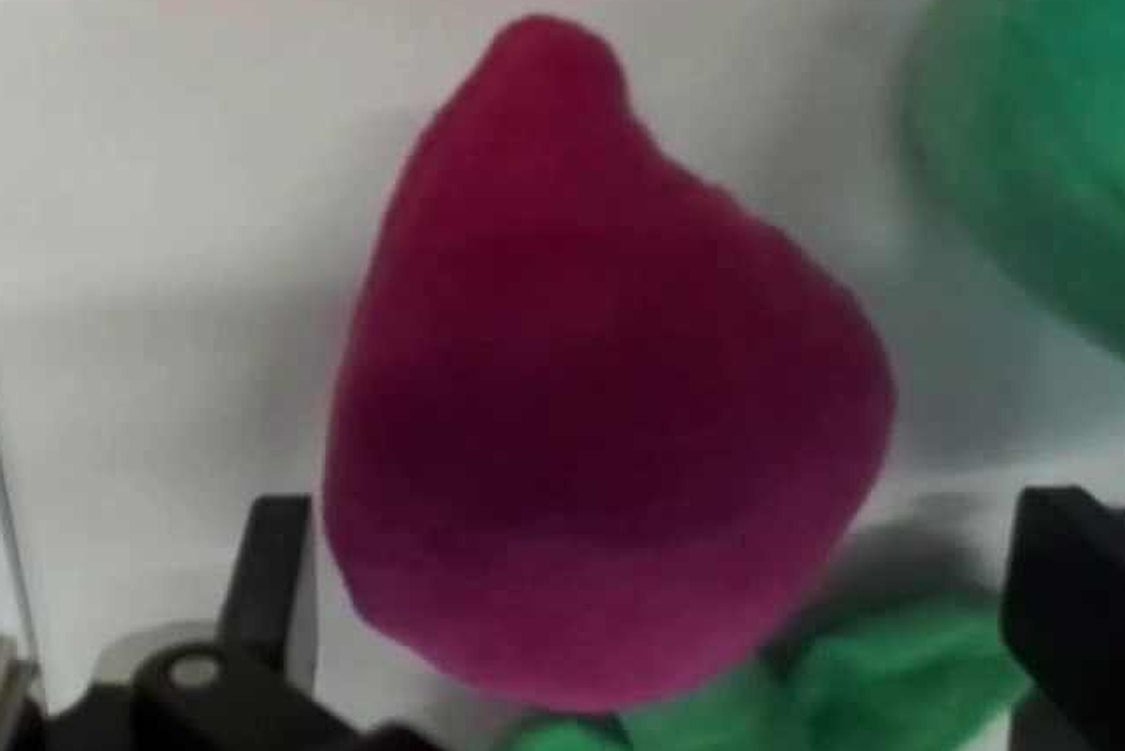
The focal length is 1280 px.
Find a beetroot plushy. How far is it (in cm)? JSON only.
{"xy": [620, 396], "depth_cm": 12.3}
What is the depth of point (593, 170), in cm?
12.5
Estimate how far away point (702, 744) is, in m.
0.16
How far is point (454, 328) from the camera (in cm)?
12.5
